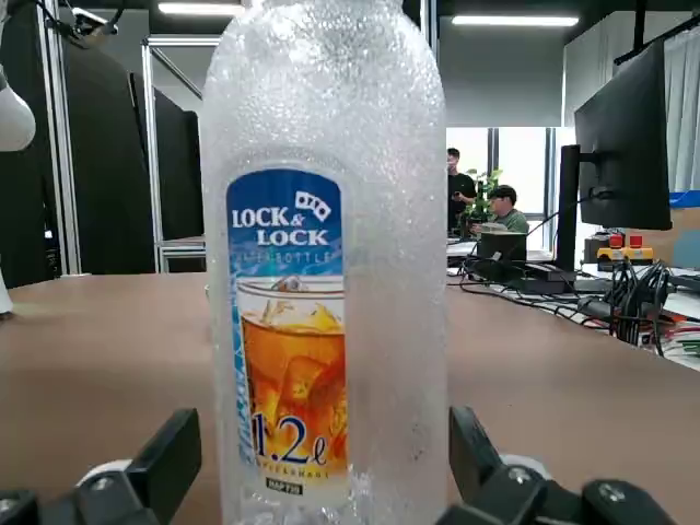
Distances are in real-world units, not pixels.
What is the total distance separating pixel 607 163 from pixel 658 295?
0.431 meters

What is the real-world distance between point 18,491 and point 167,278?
1255 mm

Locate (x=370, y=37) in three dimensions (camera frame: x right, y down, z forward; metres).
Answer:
(0.006, -0.067, 0.124)

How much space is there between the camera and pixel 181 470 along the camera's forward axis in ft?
0.406

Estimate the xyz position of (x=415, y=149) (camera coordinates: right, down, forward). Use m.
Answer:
(0.020, -0.036, 0.131)

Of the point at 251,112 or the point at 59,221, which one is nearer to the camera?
the point at 251,112

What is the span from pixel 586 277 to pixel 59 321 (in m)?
1.149

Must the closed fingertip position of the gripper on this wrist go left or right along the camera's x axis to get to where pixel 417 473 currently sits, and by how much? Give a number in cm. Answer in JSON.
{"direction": "right", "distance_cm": 3.1}

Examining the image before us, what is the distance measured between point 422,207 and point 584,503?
88 millimetres

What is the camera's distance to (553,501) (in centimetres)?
9.2

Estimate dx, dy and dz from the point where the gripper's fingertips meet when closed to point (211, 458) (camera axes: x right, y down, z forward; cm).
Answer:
(-8.7, 7.8, 13.1)

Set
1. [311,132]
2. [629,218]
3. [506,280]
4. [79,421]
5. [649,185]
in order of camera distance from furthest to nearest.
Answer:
[506,280]
[629,218]
[649,185]
[79,421]
[311,132]

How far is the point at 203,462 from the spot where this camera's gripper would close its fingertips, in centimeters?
17.6

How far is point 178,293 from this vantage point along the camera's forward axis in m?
0.973

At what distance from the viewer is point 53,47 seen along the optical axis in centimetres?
124.8

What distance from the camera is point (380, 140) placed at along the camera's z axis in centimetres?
12.4

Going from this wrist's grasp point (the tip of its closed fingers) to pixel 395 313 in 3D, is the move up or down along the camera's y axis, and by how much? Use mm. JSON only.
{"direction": "up", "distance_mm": 39}

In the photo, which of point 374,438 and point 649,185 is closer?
point 374,438

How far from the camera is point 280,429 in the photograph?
128 millimetres

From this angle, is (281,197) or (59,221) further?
(59,221)

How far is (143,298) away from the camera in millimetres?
931

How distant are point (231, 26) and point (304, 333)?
0.325 ft

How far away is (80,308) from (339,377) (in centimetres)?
86.8

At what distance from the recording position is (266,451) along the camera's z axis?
0.131m

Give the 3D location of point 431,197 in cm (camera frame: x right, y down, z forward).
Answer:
(2.6, -2.2, 13.8)

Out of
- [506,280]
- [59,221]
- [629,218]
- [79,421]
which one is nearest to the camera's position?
[79,421]

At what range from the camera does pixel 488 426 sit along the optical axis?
329mm
